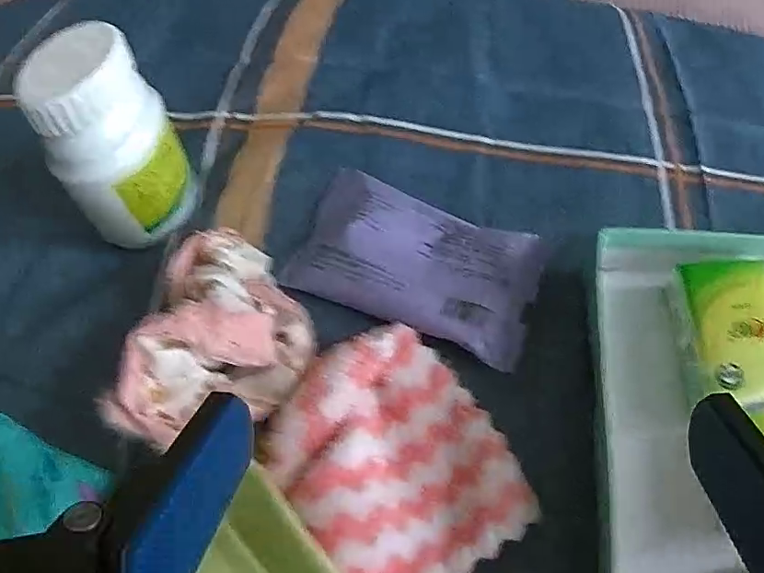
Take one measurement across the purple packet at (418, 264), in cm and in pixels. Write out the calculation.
Physical size ≈ 10.2 cm
Edges: (310, 222), (528, 307)
Apparent size = √((528 − 310)² + (307 − 222)²) = 234 px
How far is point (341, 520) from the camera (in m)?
0.159
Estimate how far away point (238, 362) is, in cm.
18.3
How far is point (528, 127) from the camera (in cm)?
28.6
